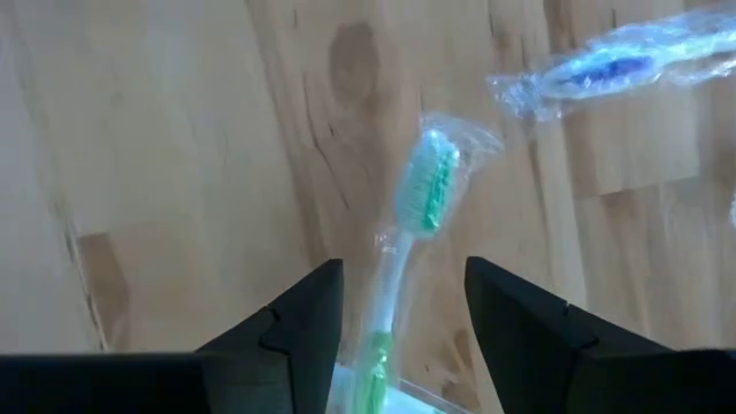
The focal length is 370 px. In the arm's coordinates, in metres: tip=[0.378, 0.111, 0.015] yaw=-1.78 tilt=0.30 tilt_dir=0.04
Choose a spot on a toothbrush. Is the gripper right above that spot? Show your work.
Toothbrush: at (422, 202)
Where the gripper would land: (411, 258)
Error right in the picture: about 0.003 m
Error up in the picture: about 0.019 m
Picture right, in the arm's axes = (cos(yaw), sin(yaw)) = (cos(-1.78), sin(-1.78)) = (-0.208, -0.978)
Picture up, in the arm's axes = (-sin(yaw), cos(yaw)) = (0.978, -0.208)
Move = error right * picture right + error up * picture up = 0.003 * (-0.208, -0.978) + 0.019 * (0.978, -0.208) = (0.018, -0.007) m
Target = tip + move = (0.378, 0.111) + (0.018, -0.007) = (0.396, 0.104) m
Distance to move = sqrt(0.018^2 + (-0.007)^2) = 0.019 m
Lined up (within 0.02 m)? 0.019 < 0.02, so yes
